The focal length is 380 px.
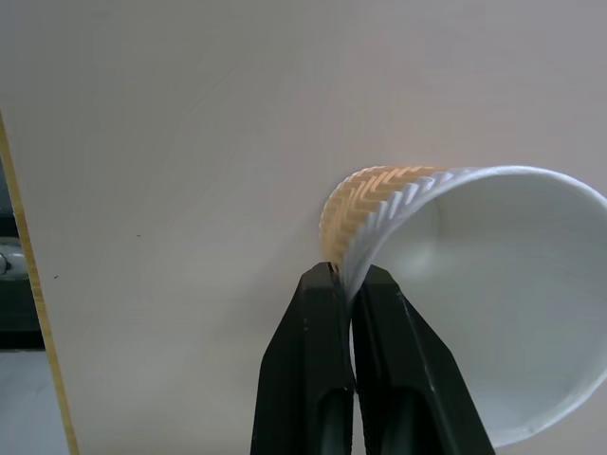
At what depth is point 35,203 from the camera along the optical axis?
156mm

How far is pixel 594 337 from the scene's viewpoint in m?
0.088

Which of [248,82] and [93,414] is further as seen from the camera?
[93,414]

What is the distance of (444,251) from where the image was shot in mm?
145

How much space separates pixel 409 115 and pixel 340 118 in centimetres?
3.1

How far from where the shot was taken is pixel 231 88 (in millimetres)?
150

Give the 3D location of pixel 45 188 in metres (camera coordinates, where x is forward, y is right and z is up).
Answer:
(0.154, -0.106, 0.016)

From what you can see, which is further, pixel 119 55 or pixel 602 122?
pixel 602 122

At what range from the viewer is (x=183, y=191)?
162mm

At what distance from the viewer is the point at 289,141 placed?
6.25 inches

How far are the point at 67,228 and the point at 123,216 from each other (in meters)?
0.025

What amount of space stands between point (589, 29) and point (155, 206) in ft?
0.661

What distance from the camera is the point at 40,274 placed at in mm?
167

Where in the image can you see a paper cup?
(474, 293)

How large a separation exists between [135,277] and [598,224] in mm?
171

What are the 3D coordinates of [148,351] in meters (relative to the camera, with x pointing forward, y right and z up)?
(0.188, -0.076, -0.063)

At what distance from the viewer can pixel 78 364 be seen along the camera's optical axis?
0.610ft
